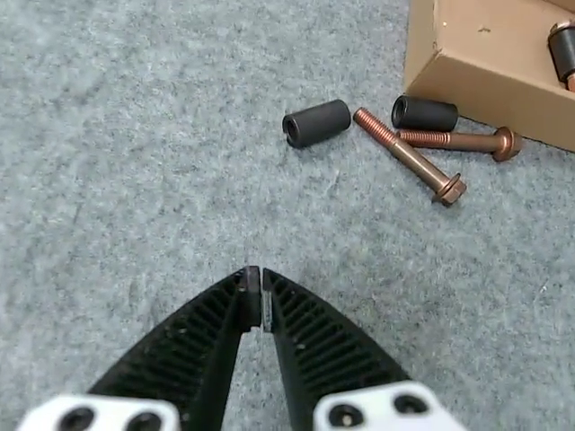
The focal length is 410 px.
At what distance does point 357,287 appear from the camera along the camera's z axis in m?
0.206

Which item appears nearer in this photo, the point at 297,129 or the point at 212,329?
the point at 212,329

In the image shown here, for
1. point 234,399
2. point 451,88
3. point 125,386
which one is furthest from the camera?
point 451,88

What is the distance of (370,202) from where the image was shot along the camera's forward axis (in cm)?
22.7

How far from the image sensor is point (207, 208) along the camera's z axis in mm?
212

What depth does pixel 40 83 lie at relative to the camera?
0.231 m

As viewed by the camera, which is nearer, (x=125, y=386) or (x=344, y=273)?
(x=125, y=386)

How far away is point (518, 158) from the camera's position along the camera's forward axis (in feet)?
0.824

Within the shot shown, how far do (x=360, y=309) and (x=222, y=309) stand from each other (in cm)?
10.8

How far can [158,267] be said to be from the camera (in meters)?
0.196

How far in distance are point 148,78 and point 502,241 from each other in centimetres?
22.1

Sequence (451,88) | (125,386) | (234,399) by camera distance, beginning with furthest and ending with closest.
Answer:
(451,88)
(234,399)
(125,386)

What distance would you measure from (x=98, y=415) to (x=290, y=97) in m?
0.209

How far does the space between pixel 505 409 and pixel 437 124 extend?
15.0 cm

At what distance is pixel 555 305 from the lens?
21.4 centimetres

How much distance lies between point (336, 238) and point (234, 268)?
56 mm

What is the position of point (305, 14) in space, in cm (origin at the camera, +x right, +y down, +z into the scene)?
(2.1, -13.2, 27.8)

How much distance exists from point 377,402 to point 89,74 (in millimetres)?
234

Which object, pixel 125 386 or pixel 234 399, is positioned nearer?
pixel 125 386

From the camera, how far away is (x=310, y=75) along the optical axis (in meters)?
0.257

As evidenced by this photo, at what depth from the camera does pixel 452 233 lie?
0.733 ft

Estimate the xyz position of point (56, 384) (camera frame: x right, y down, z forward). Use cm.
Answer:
(-9.1, 7.3, 17.1)

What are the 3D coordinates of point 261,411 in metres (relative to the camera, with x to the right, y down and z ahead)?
(-0.005, 0.088, 0.178)
